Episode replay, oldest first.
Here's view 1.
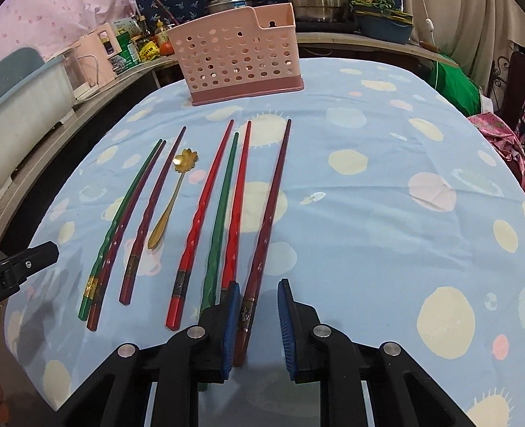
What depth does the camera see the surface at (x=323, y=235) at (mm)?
149 millimetres
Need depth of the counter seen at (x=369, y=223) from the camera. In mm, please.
148 millimetres
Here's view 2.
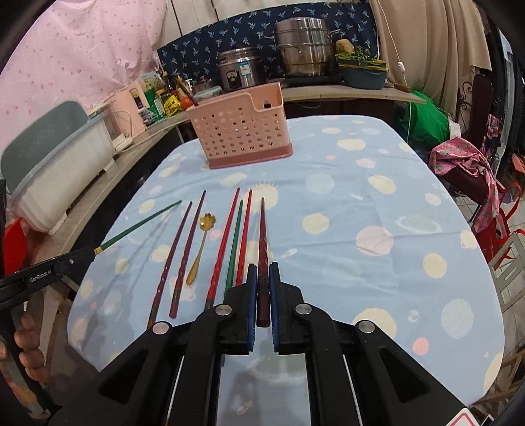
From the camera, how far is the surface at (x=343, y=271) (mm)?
203 millimetres
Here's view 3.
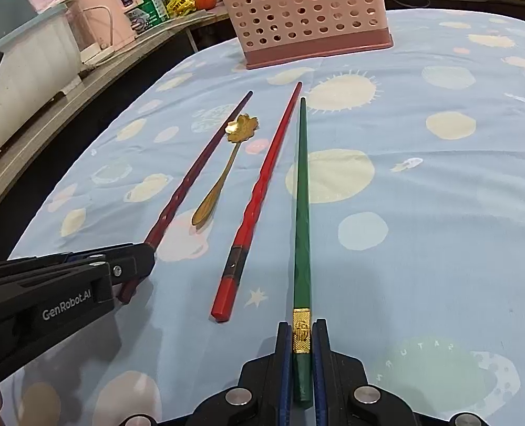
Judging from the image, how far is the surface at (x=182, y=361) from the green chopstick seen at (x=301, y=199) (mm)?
105 millimetres
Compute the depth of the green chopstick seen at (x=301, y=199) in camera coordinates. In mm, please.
178 millimetres
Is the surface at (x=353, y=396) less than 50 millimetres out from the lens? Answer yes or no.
no
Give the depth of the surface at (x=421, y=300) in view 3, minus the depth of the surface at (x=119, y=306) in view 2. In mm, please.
-110 millimetres
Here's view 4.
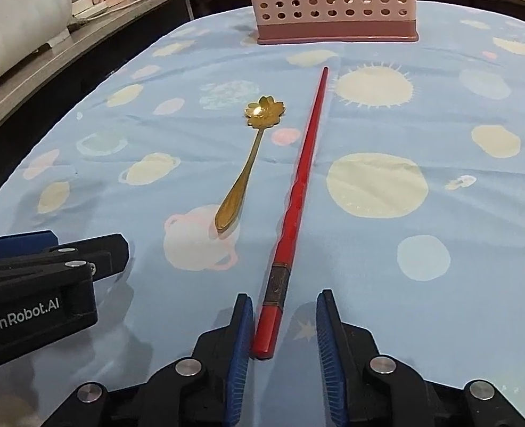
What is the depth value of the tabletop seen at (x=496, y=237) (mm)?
127 millimetres
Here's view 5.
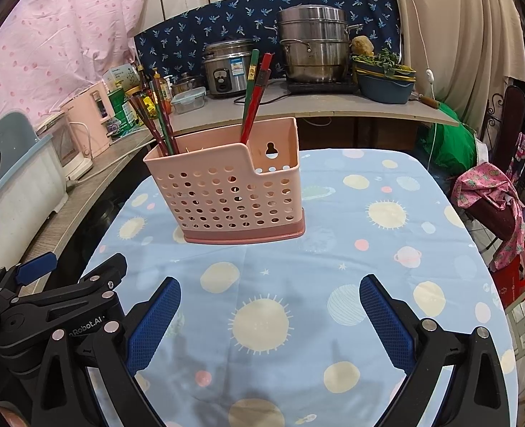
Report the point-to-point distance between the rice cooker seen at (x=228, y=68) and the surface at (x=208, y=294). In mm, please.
853 millimetres
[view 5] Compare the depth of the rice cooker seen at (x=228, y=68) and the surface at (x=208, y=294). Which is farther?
the rice cooker seen at (x=228, y=68)
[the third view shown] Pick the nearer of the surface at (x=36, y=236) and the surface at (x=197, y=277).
the surface at (x=197, y=277)
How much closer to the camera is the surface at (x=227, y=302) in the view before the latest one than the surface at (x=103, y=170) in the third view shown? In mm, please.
188 millimetres
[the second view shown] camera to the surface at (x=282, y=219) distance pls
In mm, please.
278 millimetres
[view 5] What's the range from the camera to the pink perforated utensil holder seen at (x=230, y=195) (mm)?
259 millimetres
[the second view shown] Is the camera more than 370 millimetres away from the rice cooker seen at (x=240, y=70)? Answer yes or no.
yes
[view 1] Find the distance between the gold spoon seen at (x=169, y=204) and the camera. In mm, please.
196 millimetres
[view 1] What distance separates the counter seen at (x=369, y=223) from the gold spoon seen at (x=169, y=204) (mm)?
166 millimetres
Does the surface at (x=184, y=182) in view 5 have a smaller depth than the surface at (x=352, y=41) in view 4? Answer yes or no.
yes
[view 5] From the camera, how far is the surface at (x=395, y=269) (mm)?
231 millimetres
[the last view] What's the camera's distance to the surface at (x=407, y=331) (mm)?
60 millimetres
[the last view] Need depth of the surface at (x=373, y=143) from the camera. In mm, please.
753 millimetres
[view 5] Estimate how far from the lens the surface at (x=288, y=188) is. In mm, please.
253 millimetres
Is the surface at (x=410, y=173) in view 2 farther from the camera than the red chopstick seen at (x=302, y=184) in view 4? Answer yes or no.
yes
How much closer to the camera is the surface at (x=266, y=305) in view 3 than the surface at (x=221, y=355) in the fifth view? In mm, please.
56 millimetres
